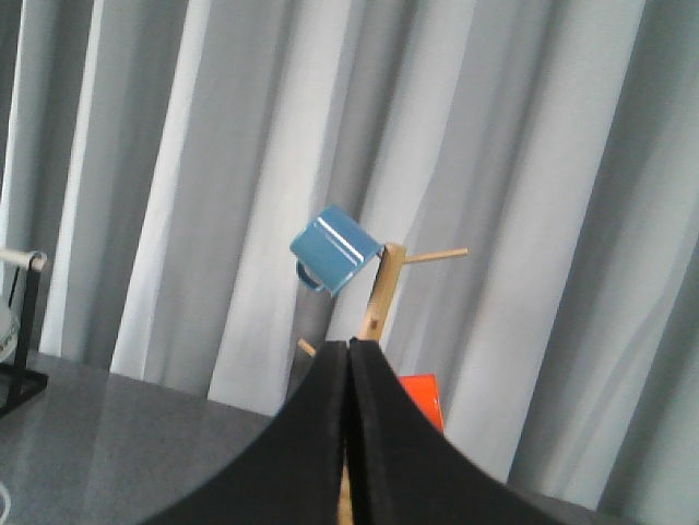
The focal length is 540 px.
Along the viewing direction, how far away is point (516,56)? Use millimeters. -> 638 mm
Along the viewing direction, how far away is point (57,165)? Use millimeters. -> 692 mm
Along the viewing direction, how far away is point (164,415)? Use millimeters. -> 658 mm
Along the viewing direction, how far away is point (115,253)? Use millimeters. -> 726 mm
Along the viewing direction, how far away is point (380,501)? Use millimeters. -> 60 mm
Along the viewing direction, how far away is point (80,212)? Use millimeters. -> 676 mm
